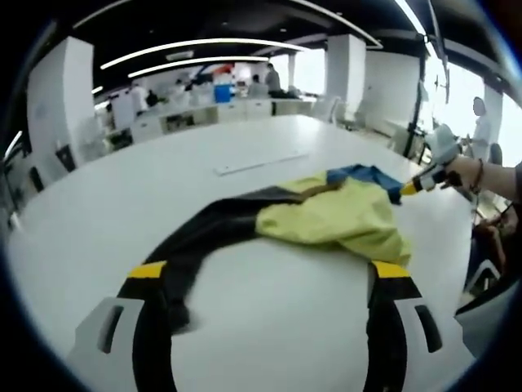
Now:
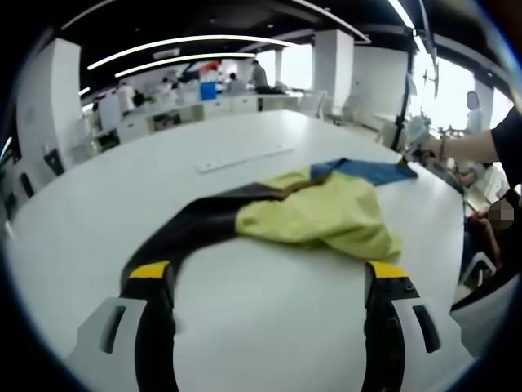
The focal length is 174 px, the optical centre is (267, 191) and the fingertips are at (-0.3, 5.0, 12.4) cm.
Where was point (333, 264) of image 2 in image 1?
[347, 265]
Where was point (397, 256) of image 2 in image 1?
[408, 259]
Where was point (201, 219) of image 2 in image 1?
[221, 220]
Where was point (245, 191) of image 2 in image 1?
[264, 194]
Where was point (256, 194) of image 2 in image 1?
[275, 197]
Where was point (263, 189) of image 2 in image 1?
[282, 193]
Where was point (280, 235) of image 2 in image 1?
[298, 237]
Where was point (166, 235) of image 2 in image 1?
[186, 234]
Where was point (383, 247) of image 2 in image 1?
[395, 250]
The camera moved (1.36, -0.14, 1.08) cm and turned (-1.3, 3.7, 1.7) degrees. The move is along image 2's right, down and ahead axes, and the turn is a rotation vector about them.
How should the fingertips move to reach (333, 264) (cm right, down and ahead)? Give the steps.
Match in image 1: (347, 265)
Lens distortion: too large to triangulate
Estimated depth ≈ 21.2 cm
Right of the camera ≈ 9.0 cm
Down from the camera ≈ 9.9 cm
Offset = (right, down, depth) − fingertips = (9.0, 9.9, 21.2) − (-0.3, 5.0, 12.4) = (9.3, 4.9, 8.8) cm
Would the fingertips close on that exact spot? no
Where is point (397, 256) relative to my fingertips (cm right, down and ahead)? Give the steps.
Match in image 1: (408, 259)
Lens distortion: too large to triangulate
Estimated depth ≈ 20.7 cm
Right of the camera ≈ 21.0 cm
Down from the camera ≈ 10.5 cm
Offset = (right, down, depth) − fingertips = (21.0, 10.5, 20.7) − (-0.3, 5.0, 12.4) = (21.3, 5.5, 8.3) cm
Would the fingertips close on that exact spot? no
